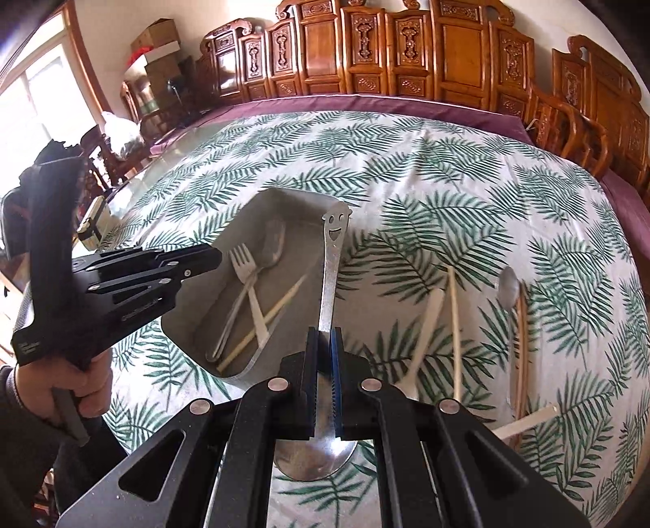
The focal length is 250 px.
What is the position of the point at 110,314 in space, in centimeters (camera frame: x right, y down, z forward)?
(-10.8, 2.0, 9.1)

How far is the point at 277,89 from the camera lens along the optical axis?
1157 mm

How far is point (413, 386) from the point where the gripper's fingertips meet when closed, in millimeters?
107

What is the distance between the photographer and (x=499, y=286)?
0.702 ft

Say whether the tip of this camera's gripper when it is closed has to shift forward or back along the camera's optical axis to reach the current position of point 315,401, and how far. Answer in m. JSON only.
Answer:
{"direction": "back", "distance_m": 0.053}

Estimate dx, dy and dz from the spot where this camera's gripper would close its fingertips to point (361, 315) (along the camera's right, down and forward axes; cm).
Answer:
(3.5, 0.3, 10.5)

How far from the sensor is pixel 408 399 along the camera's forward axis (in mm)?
71

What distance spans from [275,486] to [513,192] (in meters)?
0.48

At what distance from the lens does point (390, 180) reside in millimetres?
346

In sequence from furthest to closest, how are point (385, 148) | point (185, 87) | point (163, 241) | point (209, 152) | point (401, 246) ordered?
point (185, 87), point (209, 152), point (385, 148), point (163, 241), point (401, 246)

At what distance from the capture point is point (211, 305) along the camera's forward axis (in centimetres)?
26.7

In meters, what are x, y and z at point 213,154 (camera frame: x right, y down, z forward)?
(-0.277, -0.303, 0.538)

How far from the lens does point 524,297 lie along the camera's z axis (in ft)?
0.67

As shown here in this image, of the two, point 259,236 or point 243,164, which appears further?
point 243,164

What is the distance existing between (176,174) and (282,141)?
296mm

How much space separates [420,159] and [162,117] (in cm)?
175.1

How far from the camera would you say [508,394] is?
0.16 metres

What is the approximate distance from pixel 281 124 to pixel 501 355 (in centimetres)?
66.8

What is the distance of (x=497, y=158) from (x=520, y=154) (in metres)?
0.08

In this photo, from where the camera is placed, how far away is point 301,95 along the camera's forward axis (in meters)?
1.15

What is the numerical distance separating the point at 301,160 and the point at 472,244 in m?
0.32

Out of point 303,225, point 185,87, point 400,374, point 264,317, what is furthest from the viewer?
point 185,87

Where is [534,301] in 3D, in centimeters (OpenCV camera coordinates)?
(23.1, 3.0, 20.0)

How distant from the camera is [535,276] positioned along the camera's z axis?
21.6 centimetres

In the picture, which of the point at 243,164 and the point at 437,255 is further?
the point at 243,164

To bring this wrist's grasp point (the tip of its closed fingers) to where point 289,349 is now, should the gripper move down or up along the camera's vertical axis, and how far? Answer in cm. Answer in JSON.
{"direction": "down", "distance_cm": 2.9}

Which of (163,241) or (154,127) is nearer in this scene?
(163,241)
